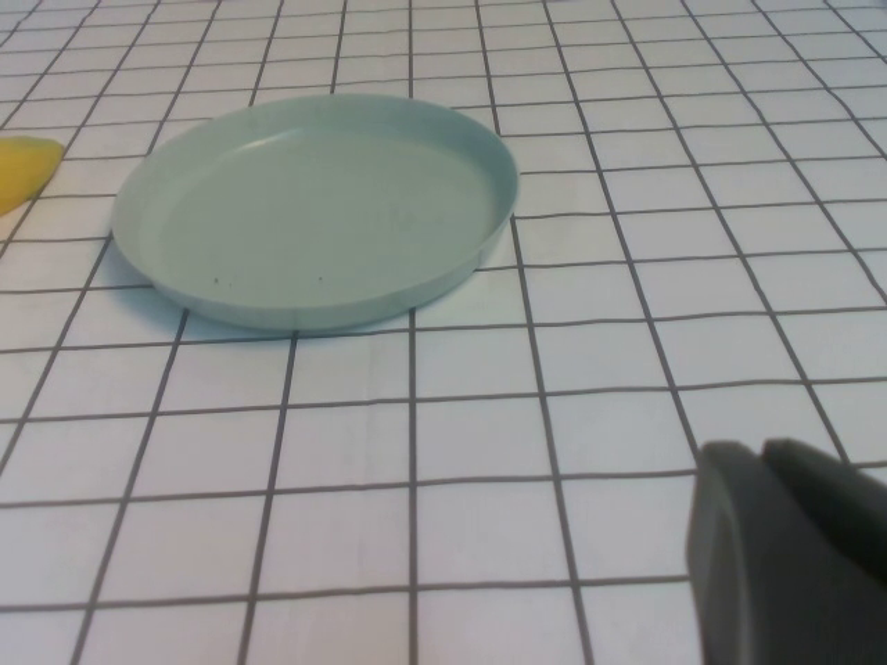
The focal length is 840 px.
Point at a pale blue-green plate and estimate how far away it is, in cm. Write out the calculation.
Pixel: (316, 208)
Opposite edges: (116, 243), (519, 184)
Size in the image = sqrt((519 - 116)**2 + (243 - 184)**2) = 407 px
Real size ~ 19.2 cm
Distance = focal length * real size / size in the image = 840 * 19.2 / 407 = 39.6 cm
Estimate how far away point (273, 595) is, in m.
0.27
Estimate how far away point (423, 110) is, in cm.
46.9
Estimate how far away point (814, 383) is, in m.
0.33
